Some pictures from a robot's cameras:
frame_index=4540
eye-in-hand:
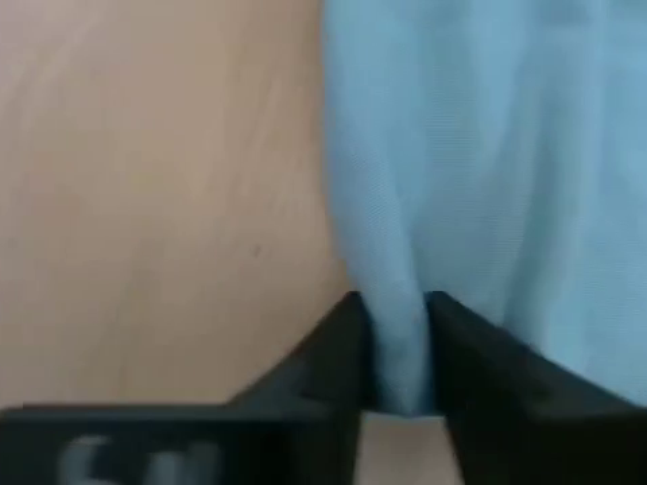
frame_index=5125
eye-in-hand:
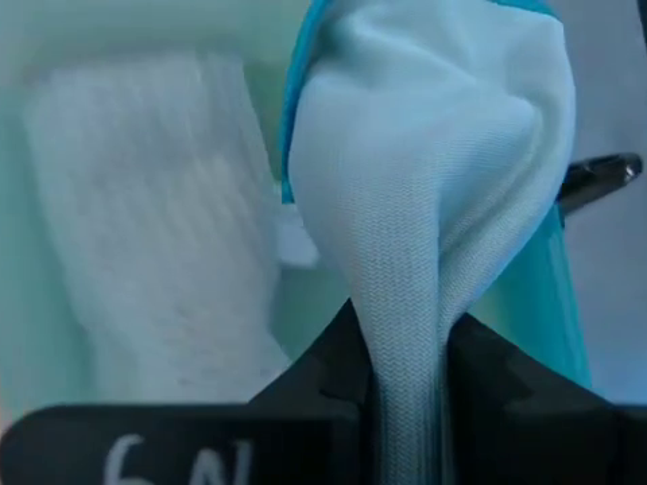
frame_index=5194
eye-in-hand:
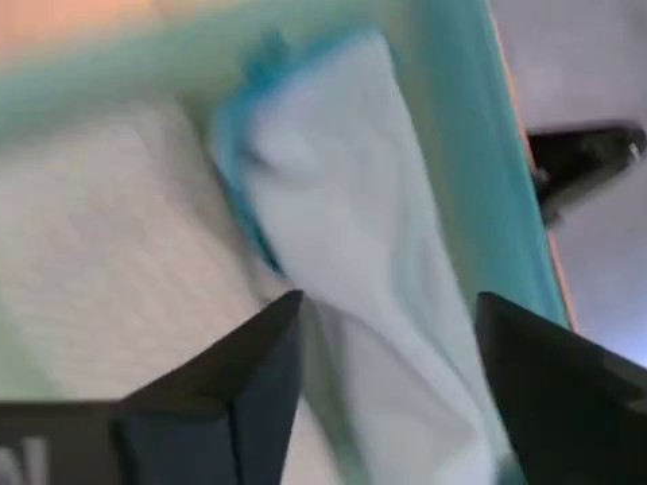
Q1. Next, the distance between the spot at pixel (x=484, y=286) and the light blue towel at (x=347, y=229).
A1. 6.9 cm

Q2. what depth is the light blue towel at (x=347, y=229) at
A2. 14.8 cm

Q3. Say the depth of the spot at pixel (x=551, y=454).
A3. 7.1 cm

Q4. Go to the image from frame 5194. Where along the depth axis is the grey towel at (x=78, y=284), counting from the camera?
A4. 14.3 cm

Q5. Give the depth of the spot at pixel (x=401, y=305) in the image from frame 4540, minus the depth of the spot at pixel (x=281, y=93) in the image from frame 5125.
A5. -10.4 cm

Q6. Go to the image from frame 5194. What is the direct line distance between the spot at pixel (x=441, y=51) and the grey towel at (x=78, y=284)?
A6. 15.8 cm

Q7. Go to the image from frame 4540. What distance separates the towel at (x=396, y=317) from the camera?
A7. 9.2 cm

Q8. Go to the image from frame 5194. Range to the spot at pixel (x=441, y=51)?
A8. 17.5 cm

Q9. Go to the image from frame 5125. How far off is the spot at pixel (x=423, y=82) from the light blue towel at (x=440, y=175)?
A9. 2.9 cm

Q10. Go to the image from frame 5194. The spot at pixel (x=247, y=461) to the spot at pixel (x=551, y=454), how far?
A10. 5.0 cm

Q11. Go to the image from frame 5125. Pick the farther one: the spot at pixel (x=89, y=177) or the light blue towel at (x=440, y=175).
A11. the spot at pixel (x=89, y=177)

